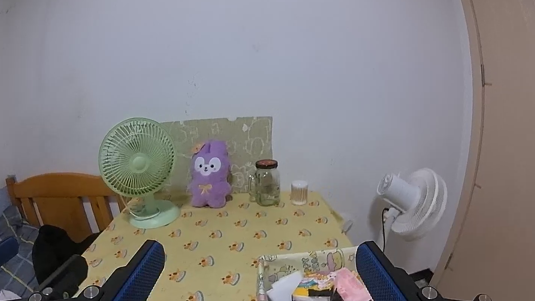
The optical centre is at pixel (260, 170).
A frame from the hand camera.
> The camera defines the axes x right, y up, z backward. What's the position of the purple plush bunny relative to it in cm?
[-15.7, -1.5, -74.2]
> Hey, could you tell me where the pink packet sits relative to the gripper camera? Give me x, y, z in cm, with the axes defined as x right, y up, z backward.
[14.1, -16.9, -29.6]
